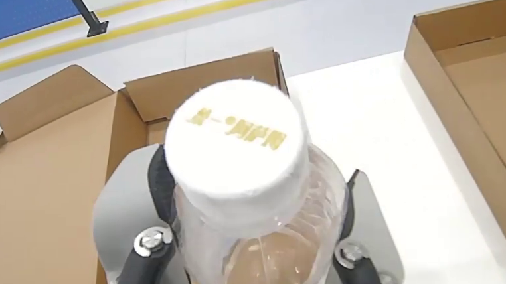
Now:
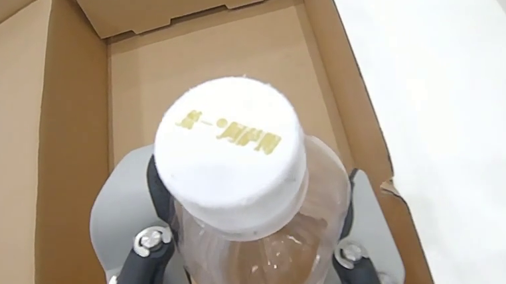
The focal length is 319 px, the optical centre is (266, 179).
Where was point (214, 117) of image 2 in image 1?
moved
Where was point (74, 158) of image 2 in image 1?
hidden
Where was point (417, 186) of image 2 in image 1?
hidden
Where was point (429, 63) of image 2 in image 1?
[364, 148]
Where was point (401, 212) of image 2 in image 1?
hidden
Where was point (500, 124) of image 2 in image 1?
[408, 191]
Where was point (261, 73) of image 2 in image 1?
hidden
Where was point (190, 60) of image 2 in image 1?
hidden
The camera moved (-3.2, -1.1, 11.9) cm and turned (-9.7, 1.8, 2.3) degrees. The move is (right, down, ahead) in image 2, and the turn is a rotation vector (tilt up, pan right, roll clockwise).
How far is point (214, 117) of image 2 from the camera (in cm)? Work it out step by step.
Same point in image 1: it moved, so can't triangulate
Depth ≈ 8.7 cm
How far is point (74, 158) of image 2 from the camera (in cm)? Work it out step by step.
Same point in image 1: hidden, so can't triangulate
Depth ≈ 23.7 cm
